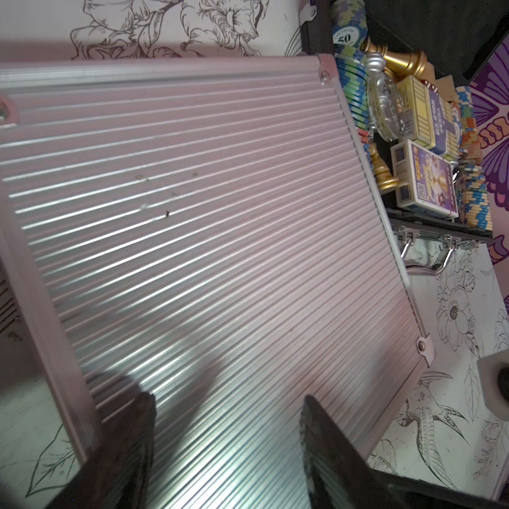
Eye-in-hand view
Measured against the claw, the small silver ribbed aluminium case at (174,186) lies left.
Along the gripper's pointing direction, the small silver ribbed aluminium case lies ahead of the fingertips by 5.2 centimetres.
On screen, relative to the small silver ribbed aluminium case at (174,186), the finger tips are lower.
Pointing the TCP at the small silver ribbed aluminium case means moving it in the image up.
